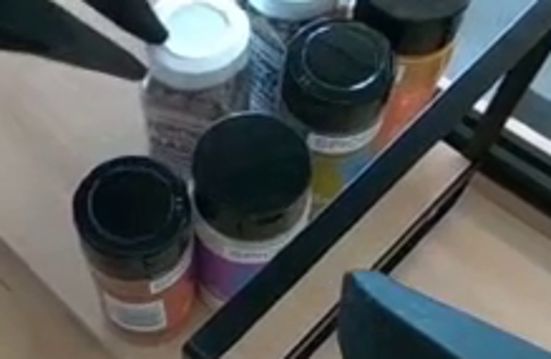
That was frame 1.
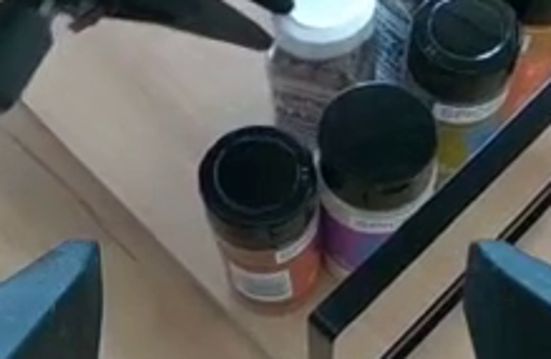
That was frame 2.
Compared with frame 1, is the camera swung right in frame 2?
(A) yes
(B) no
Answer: B
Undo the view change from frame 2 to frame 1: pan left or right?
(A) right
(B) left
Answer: B
